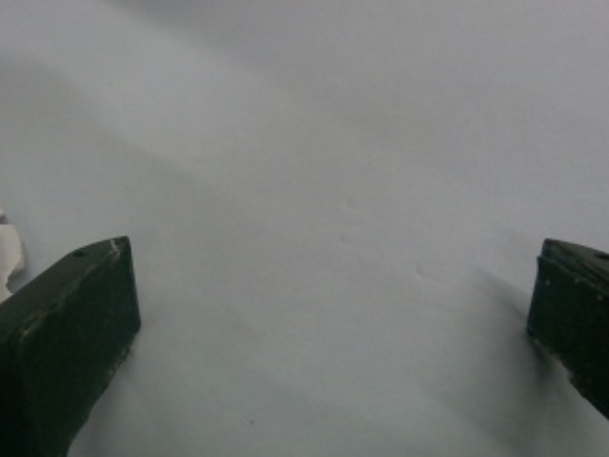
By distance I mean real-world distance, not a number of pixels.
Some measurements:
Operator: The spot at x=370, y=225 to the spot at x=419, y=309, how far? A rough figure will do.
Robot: 25mm
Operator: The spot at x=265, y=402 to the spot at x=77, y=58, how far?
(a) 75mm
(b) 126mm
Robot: (b)
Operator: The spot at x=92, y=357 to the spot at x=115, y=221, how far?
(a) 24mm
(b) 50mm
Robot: (b)
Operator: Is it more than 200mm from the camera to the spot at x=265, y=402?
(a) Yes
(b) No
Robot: (b)
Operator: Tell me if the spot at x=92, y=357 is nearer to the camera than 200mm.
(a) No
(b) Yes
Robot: (b)
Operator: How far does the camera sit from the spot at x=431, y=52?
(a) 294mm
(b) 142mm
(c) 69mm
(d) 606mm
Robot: (b)
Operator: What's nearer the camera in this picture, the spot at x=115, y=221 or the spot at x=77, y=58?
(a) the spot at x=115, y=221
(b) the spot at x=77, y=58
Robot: (a)
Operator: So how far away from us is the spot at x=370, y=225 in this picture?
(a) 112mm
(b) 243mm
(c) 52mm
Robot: (a)
